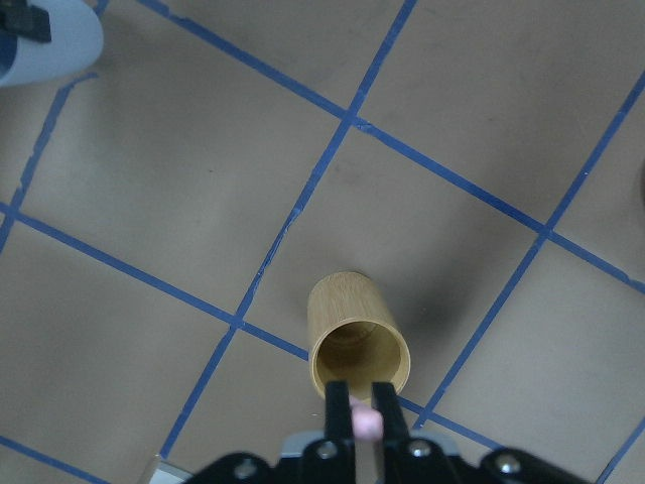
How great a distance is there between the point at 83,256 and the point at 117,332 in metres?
0.086

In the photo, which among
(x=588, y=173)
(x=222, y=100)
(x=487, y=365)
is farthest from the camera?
(x=487, y=365)

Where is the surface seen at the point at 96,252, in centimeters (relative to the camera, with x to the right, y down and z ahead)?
(-22.9, 1.0, 47.0)

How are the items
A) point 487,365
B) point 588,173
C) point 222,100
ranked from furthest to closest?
point 487,365 > point 588,173 > point 222,100

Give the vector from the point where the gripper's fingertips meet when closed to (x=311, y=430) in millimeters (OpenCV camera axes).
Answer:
(-26, 152, 363)

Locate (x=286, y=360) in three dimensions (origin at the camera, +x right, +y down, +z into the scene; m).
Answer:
(-0.041, 0.127, 0.504)

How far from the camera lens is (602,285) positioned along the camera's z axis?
50.0 centimetres

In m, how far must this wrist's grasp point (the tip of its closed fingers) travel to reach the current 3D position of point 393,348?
0.256

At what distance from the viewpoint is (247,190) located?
0.462 meters

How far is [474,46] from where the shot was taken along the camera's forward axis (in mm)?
439

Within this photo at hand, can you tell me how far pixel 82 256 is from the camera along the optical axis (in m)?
0.471

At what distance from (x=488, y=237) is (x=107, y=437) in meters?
0.465

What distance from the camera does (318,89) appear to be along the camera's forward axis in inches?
17.44

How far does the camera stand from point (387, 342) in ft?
1.402

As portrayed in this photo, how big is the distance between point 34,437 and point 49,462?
0.113ft

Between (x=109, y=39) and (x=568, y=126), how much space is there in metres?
0.443

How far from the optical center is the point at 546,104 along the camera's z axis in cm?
45.4

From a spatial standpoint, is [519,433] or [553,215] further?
[519,433]

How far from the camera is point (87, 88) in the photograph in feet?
1.426

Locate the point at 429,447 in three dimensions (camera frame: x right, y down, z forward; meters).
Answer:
(0.025, 0.050, 0.113)

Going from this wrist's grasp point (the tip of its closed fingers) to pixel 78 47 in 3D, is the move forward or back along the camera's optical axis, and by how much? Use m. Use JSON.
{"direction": "forward", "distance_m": 0.171}

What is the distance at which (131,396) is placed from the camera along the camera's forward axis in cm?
50.6

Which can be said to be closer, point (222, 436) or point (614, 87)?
point (614, 87)

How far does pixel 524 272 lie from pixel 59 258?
1.565ft

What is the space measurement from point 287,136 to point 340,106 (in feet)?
0.189

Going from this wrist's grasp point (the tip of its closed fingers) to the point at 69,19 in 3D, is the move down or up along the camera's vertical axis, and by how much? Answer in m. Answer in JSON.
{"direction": "up", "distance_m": 0.209}

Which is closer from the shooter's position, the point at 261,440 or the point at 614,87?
the point at 614,87
